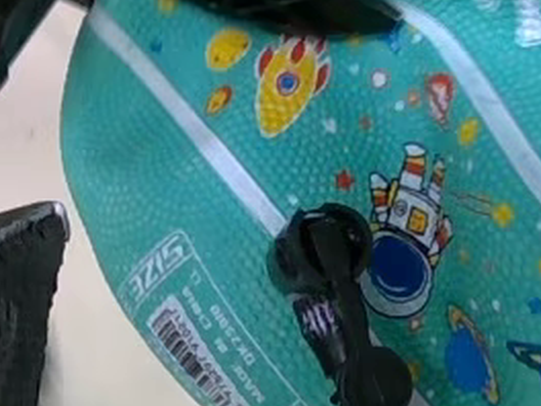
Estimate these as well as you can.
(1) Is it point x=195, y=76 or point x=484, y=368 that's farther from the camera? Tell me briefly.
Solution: It would be point x=195, y=76.
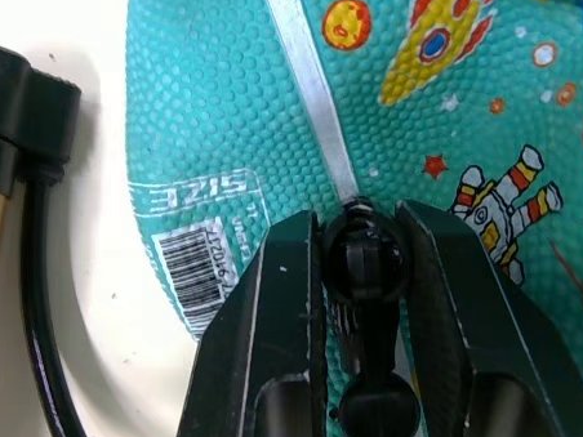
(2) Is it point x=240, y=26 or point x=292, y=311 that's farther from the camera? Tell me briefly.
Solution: It would be point x=240, y=26.
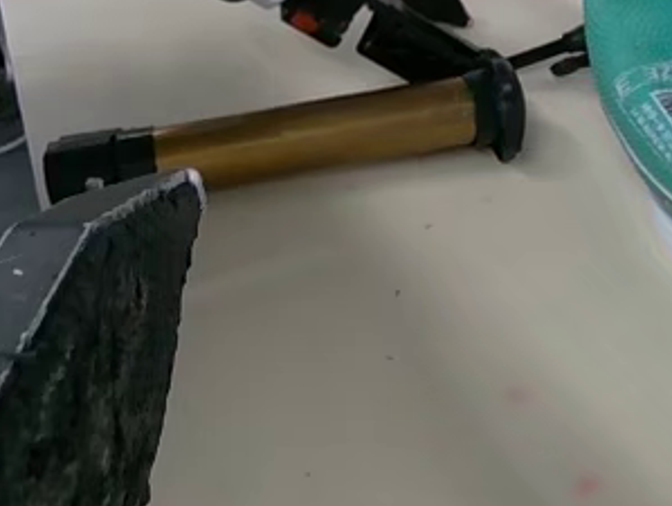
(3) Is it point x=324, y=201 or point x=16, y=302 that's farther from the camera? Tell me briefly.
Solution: It would be point x=324, y=201.
